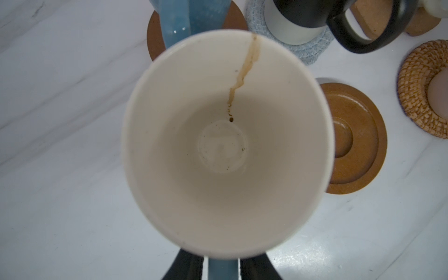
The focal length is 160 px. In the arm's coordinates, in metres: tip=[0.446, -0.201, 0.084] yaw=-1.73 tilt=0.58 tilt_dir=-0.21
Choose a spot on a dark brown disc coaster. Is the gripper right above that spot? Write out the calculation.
Dark brown disc coaster: at (360, 127)
Where the gripper would land: (222, 225)
Gap right in the image: about 0.148 m
Gap up in the image: about 0.065 m
Image right, in the arm's axes = (cos(yaw), sin(yaw)) = (cos(-1.73), sin(-1.73)) = (-0.159, -0.987)
Image up, in the arm's axes = (-sin(yaw), cos(yaw)) = (0.987, -0.159)
Move = gap right * image right + gap up * image up = 0.148 * (-0.159, -0.987) + 0.065 * (0.987, -0.159) = (0.041, -0.156) m
Goal = tip + move = (0.446, -0.201) + (0.041, -0.156) = (0.487, -0.357) m
Length of the move = sqrt(0.041^2 + (-0.156)^2) = 0.161 m
Lined up (within 0.02 m)? 0.161 >= 0.02, so no
